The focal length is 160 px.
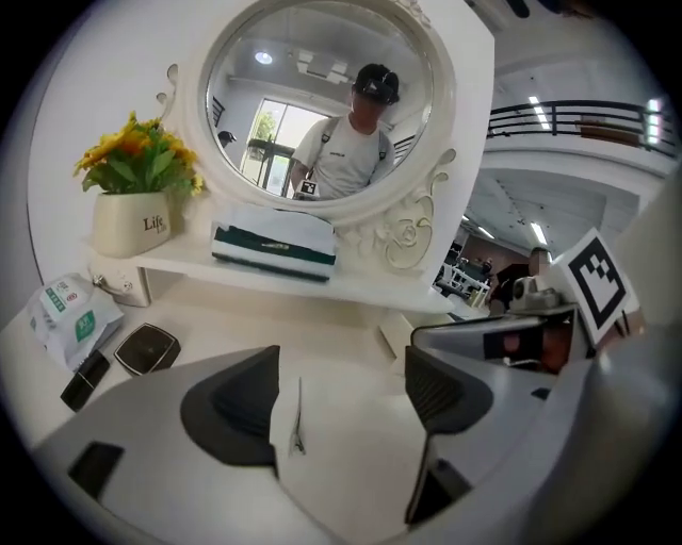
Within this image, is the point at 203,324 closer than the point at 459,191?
Yes

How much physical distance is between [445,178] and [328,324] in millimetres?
395

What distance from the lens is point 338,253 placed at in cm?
32.1

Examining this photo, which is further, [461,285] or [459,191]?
[461,285]

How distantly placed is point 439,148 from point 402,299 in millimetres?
319

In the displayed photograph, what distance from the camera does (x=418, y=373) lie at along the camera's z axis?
6.4 cm

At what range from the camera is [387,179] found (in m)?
0.272

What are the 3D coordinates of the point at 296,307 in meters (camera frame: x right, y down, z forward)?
(-0.088, 0.069, 0.297)

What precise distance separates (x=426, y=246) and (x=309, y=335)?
32.3 centimetres

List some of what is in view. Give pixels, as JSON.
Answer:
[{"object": "round mirror", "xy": [321, 95]}]

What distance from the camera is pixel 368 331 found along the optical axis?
29.3cm

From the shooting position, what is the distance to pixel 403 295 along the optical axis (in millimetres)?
275

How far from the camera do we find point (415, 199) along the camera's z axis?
0.989 feet

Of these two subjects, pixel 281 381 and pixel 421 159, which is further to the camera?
pixel 421 159

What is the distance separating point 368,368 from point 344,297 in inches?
4.45

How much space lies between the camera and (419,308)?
0.832ft

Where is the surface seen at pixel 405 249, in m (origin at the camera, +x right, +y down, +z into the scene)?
(0.142, -0.049, 0.351)

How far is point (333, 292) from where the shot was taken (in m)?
0.217
